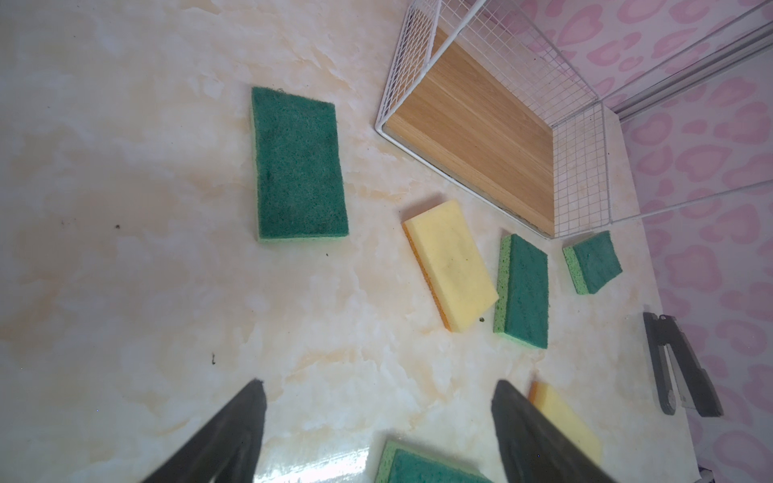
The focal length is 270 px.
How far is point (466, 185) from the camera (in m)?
0.33
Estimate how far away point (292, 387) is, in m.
0.20
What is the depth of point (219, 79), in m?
0.22
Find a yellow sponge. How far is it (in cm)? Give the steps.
Location: (439, 234)
Opposite edges: (428, 210), (475, 319)
Apparent size = √((475 - 428)² + (319 - 210)²) = 119 px
Actual size ≈ 11.4 cm
Depth = focal length × actual size / apparent size = 270 × 11.4 / 119 = 25.9 cm
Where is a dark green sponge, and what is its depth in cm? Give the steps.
Location: (521, 282)
Opposite edges: (519, 342), (528, 242)
Apparent size = √((528 - 519)² + (342 - 242)²) = 100 px
Actual size ≈ 11.6 cm
Depth = focal length × actual size / apparent size = 270 × 11.6 / 100 = 31.3 cm
